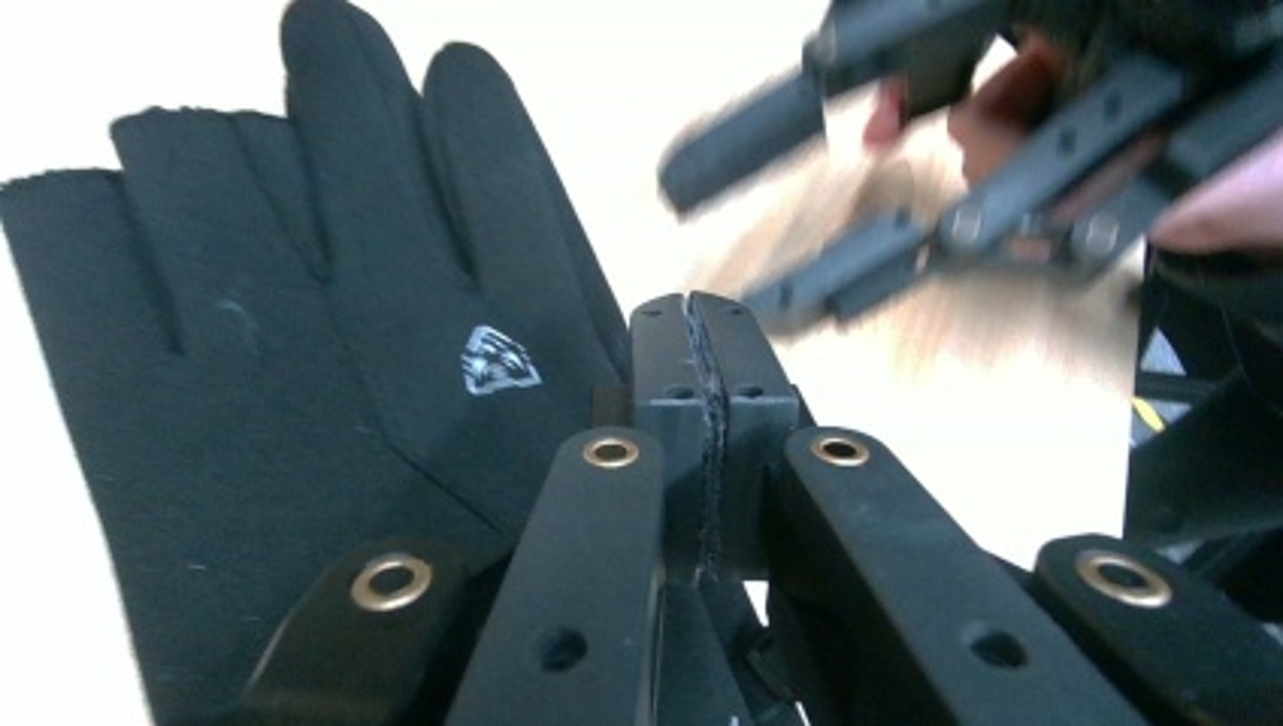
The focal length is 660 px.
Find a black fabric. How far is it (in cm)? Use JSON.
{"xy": [270, 276], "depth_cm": 14.0}
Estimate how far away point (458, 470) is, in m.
0.129
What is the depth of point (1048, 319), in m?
0.246
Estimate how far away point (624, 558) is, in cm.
6.0
